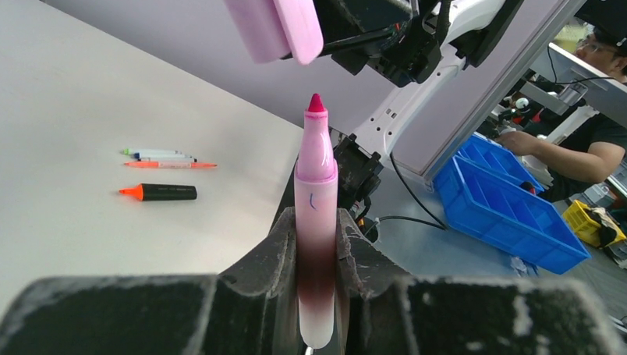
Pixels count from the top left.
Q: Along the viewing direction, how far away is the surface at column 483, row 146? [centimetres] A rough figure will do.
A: 107
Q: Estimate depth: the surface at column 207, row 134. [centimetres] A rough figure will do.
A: 63
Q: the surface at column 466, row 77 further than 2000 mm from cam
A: No
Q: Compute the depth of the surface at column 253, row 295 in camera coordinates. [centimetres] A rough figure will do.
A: 4
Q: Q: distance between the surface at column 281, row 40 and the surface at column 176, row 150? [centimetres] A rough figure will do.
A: 51
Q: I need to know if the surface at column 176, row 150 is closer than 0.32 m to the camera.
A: No
